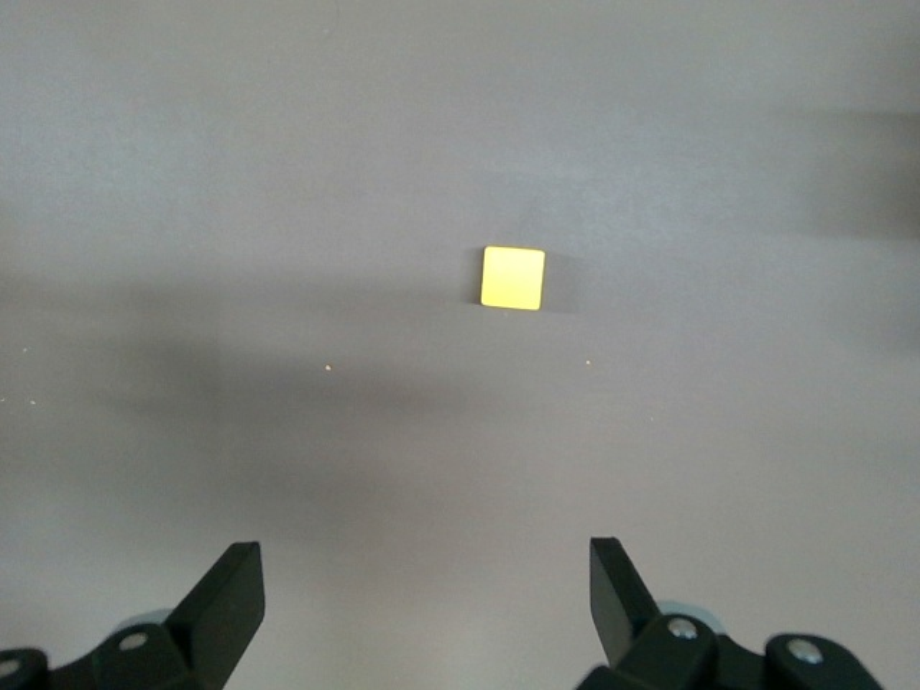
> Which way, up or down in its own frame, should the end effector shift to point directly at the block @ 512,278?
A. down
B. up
B. up
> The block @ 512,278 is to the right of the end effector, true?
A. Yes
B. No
A. Yes
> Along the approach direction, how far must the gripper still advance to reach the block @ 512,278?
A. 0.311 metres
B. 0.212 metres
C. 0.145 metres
A. 0.311 metres
